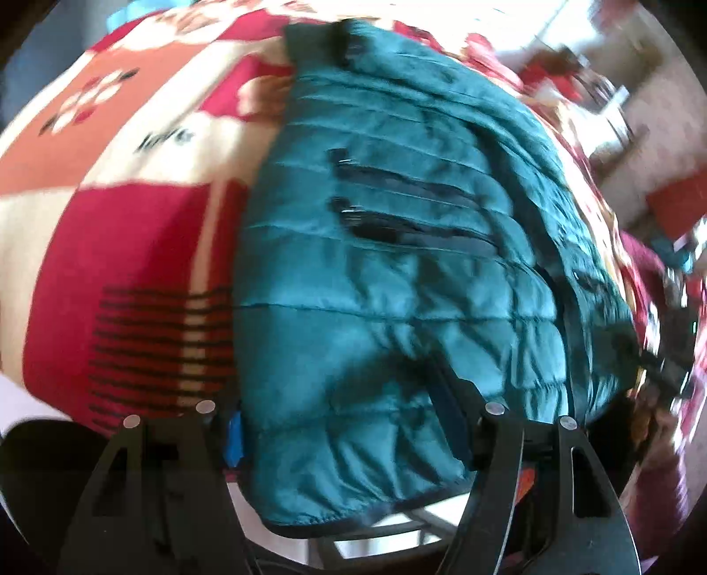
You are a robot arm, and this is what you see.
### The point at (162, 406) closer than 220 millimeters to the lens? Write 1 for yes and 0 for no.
1

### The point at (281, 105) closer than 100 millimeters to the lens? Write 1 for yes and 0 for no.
0

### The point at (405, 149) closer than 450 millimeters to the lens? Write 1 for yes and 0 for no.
1

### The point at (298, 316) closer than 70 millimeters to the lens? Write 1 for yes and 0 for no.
0

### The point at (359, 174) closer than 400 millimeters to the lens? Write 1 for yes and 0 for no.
1

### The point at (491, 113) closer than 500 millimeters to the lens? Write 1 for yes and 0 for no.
1

